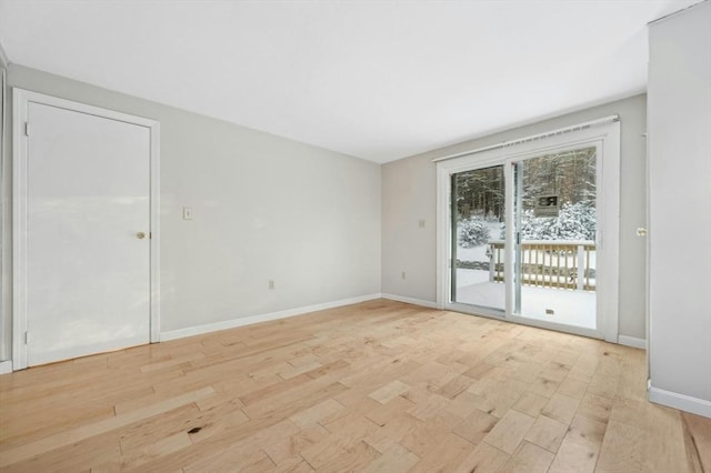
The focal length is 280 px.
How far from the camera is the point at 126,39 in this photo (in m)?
1.88

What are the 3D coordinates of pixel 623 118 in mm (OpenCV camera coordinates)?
(2531, -1116, 2674)

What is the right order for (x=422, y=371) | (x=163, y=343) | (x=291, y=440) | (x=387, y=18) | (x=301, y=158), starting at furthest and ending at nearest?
(x=301, y=158) > (x=163, y=343) > (x=422, y=371) > (x=387, y=18) > (x=291, y=440)

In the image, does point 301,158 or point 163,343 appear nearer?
point 163,343

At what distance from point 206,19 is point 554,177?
3510 mm

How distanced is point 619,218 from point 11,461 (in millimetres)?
4448

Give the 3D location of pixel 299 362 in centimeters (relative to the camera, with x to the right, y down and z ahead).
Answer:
(-45, 102, 229)

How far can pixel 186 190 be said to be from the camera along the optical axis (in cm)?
291

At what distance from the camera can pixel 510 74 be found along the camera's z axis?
7.52 ft

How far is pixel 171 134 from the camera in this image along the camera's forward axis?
283 centimetres

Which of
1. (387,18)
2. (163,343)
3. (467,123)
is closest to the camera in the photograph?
(387,18)

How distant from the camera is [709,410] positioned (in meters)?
1.57

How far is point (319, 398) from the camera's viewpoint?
1770 mm

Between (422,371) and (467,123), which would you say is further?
(467,123)

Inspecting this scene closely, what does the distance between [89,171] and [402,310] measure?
370cm

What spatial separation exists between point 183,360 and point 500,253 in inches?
144

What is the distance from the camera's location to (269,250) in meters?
3.54

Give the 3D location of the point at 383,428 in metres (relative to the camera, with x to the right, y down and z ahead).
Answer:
(0.15, 1.00, 1.48)

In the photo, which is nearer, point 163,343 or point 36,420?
point 36,420

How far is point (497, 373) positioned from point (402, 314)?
173 cm

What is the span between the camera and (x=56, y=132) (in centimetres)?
230

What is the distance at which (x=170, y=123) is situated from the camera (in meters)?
2.82

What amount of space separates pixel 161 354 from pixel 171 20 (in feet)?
8.22
